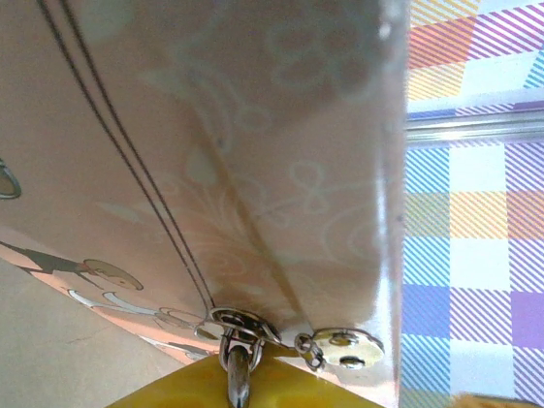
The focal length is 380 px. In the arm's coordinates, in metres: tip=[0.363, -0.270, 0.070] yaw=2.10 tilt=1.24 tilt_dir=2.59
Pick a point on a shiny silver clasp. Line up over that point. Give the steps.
Shiny silver clasp: pixel (238, 326)
Going straight down, the gripper lands at: (79, 355)
Offset right in the picture ≈ -0.009 m (measured in the arm's xy plane; from this camera angle, the point appears right of the landing spot)
Offset up in the picture ≈ 0.014 m
Picture right, in the arm's axes = (cos(yaw), sin(yaw)) = (cos(2.10), sin(2.10)) = (-0.505, 0.863)
Picture up, in the arm's axes = (-sin(yaw), cos(yaw)) = (-0.863, -0.505)
Move = offset right · picture right + offset up · picture up = -0.009 · (-0.505, 0.863) + 0.014 · (-0.863, -0.505) = (-0.008, -0.015) m
New position = tip + move = (0.363, -0.270) + (-0.008, -0.015) = (0.355, -0.285) m
Distance to move = √((-0.008)² + (-0.015)²) = 0.017 m
Lined up before moving (within 0.02 m)? 0.017 < 0.02, so yes
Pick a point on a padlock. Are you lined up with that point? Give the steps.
Padlock: pixel (238, 375)
Going straight down, the gripper lands at: (79, 355)
Offset right in the picture ≈ -0.020 m (measured in the arm's xy plane; from this camera angle, the point appears right of the landing spot)
Offset up in the picture ≈ 0.008 m (measured in the arm's xy plane; from this camera angle, the point appears below the landing spot)
Picture right, in the arm's axes = (cos(yaw), sin(yaw)) = (cos(2.10), sin(2.10)) = (-0.505, 0.863)
Picture up, in the arm's axes = (-sin(yaw), cos(yaw)) = (-0.863, -0.505)
Move = offset right · picture right + offset up · picture up = -0.020 · (-0.505, 0.863) + 0.008 · (-0.863, -0.505) = (0.003, -0.021) m
New position = tip + move = (0.363, -0.270) + (0.003, -0.021) = (0.366, -0.291) m
Distance to move = √(0.003² + (-0.021)²) = 0.021 m
Lined up (within 0.02 m)? 0.021 ≥ 0.02, so no
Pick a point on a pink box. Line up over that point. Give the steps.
Pink box: pixel (173, 145)
Going straight down, the gripper lands at: (79, 355)
Offset right in the picture ≈ -0.050 m (measured in the arm's xy plane; from this camera angle, the point appears right of the landing spot)
Offset up in the picture ≈ 0.045 m
Picture right, in the arm's axes = (cos(yaw), sin(yaw)) = (cos(2.10), sin(2.10)) = (-0.505, 0.863)
Picture up, in the arm's axes = (-sin(yaw), cos(yaw)) = (-0.863, -0.505)
Move = offset right · picture right + offset up · picture up = -0.050 · (-0.505, 0.863) + 0.045 · (-0.863, -0.505) = (-0.014, -0.066) m
New position = tip + move = (0.363, -0.270) + (-0.014, -0.066) = (0.349, -0.336) m
Distance to move = √((-0.014)² + (-0.066)²) = 0.067 m
Lined up before moving (within 0.02 m)? 0.067 ≥ 0.02, so no
